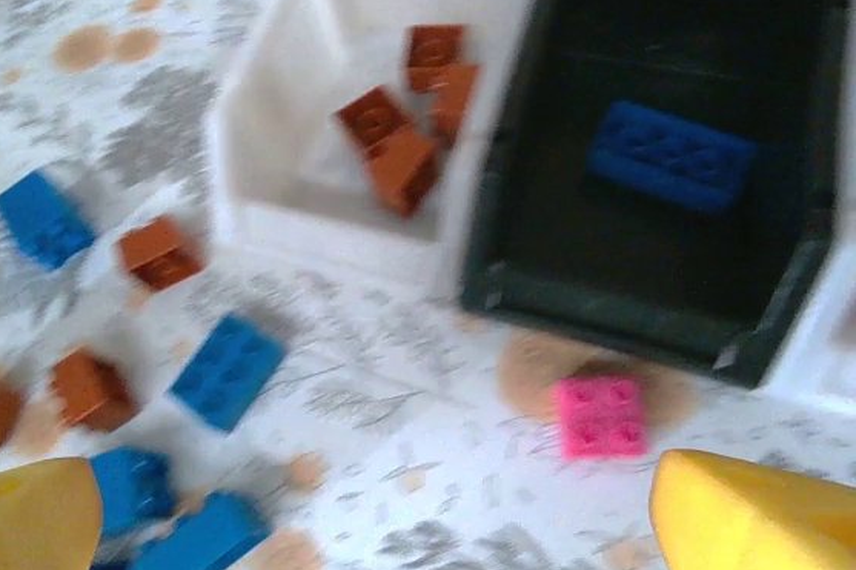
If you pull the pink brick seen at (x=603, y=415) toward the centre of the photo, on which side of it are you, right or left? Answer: left
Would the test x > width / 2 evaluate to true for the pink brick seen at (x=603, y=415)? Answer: yes
